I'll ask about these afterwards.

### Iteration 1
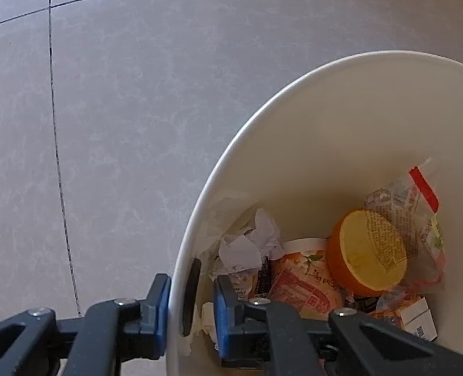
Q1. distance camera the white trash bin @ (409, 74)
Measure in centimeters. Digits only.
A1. 16.3

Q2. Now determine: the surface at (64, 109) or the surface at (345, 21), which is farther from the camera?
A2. surface at (345, 21)

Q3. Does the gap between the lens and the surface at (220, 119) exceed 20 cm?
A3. Yes

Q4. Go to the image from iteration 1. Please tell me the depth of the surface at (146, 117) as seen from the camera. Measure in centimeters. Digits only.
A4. 41.5


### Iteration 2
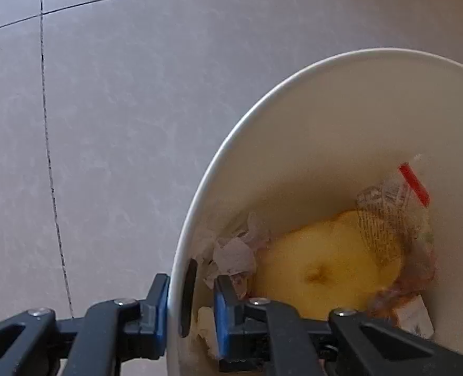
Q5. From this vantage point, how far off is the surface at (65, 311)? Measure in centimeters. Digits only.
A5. 34.9

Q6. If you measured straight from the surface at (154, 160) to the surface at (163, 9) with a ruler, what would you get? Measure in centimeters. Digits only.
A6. 20.6

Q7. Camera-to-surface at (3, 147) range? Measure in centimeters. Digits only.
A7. 38.6

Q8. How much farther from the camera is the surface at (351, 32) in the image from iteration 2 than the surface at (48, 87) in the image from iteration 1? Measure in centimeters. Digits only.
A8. 8.6

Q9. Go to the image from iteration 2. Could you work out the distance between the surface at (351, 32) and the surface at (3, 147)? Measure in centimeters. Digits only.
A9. 46.0

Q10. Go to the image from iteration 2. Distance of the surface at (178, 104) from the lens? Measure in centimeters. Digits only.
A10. 42.9

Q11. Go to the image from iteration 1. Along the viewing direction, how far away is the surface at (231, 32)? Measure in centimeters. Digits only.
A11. 45.7

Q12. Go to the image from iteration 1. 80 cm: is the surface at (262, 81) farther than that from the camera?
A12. No

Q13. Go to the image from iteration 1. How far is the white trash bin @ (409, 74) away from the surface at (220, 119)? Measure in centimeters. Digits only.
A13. 27.8

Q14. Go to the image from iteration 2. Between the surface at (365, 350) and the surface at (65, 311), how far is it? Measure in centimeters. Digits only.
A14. 34.0

